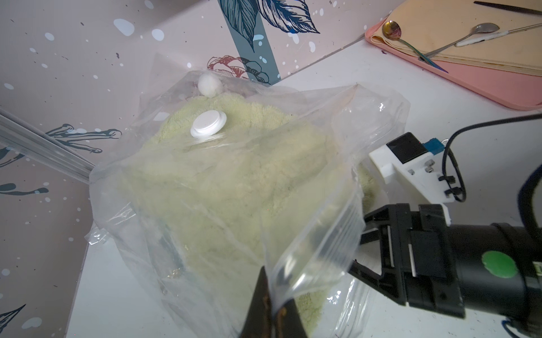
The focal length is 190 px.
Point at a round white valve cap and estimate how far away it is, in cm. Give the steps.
Location: (209, 122)
Endpoints: (190, 132), (225, 115)
Size in the image = sqrt((225 - 190)^2 + (132 - 115)^2) = 39 px
True size ≈ 5.8 cm
Depth = focal length * true size / size in the image = 190 * 5.8 / 39 = 28.3 cm
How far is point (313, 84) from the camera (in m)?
0.489
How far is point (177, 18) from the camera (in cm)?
42.0
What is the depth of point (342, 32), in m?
0.550
